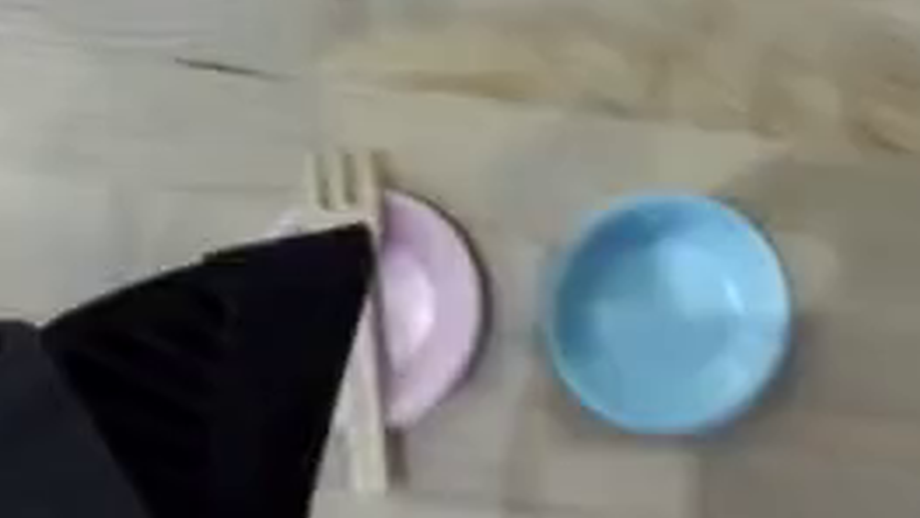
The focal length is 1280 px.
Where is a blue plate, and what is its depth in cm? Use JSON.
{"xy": [673, 292], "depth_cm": 41.9}
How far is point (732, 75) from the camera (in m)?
0.430
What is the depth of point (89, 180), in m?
0.436
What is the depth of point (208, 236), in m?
0.432
